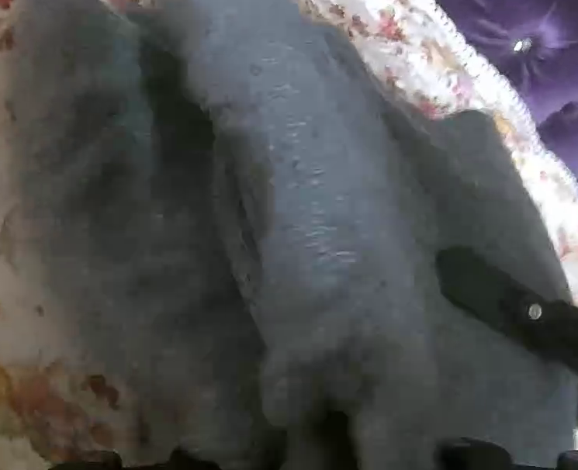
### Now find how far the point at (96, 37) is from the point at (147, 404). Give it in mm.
94 mm

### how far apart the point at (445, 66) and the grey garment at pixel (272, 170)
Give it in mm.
323 mm

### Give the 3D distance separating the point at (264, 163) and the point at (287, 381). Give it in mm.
45 mm

